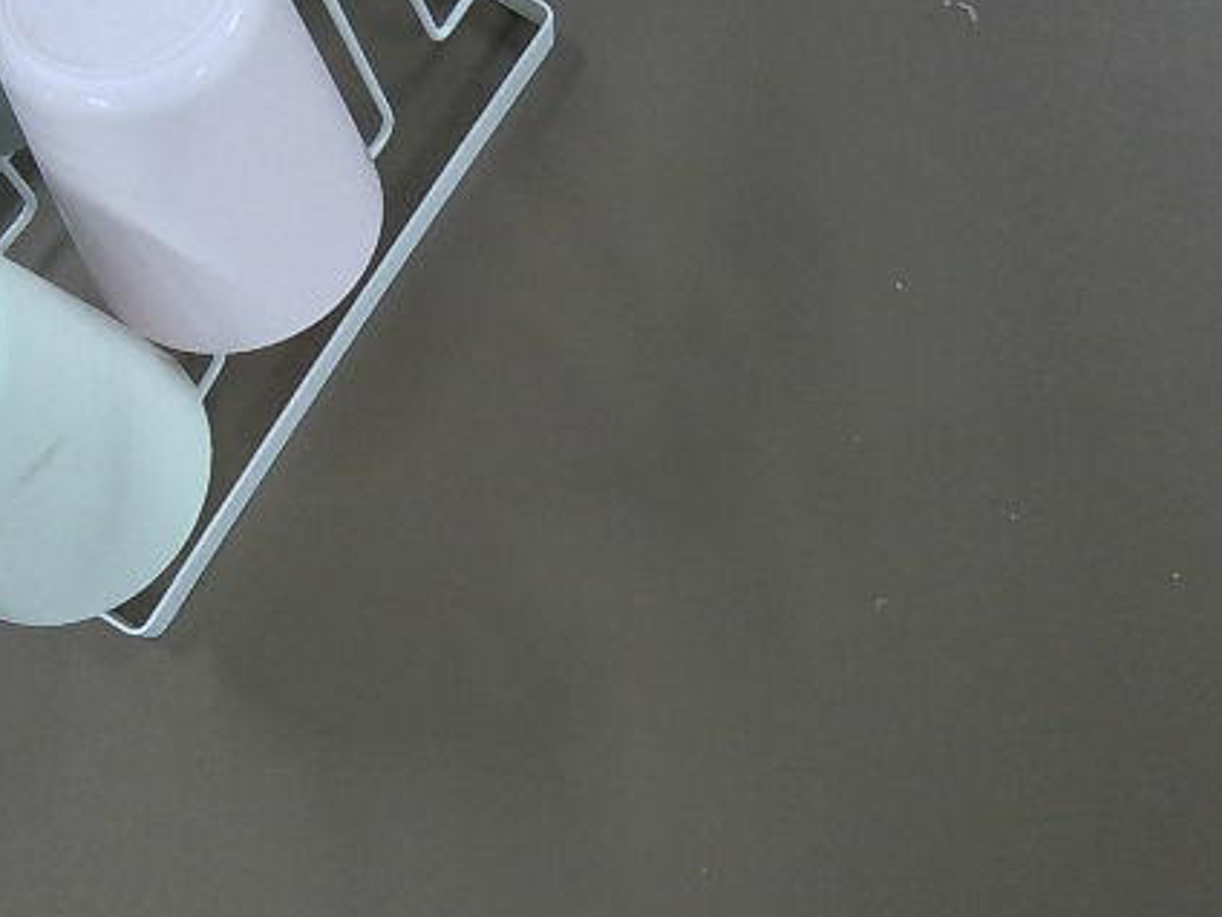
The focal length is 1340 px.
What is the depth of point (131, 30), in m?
0.256
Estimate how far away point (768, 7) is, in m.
0.421
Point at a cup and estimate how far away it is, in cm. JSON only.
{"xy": [194, 139], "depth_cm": 26.6}
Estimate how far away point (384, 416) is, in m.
0.407
